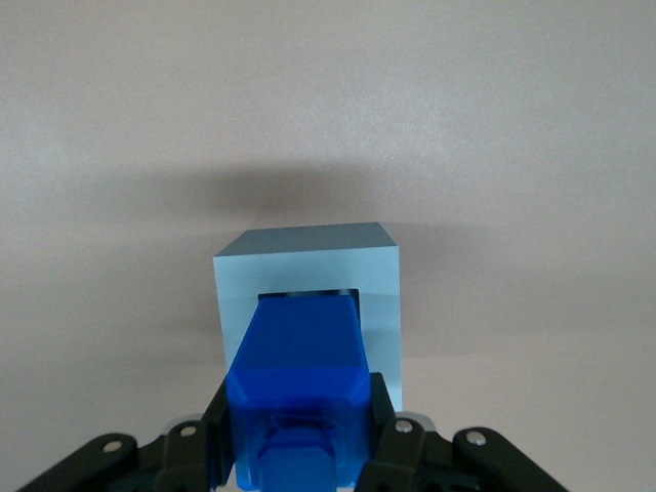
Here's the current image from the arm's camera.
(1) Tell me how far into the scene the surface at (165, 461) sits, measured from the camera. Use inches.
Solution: About 3.7 inches.
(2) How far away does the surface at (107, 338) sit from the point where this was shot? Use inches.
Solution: About 11.0 inches.
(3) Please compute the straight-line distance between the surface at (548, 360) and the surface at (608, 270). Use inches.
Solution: About 3.0 inches.
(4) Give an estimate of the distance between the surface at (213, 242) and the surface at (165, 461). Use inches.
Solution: About 7.3 inches.
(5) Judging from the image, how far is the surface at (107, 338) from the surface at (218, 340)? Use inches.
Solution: About 3.1 inches.
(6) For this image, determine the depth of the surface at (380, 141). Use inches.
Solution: About 10.0 inches.
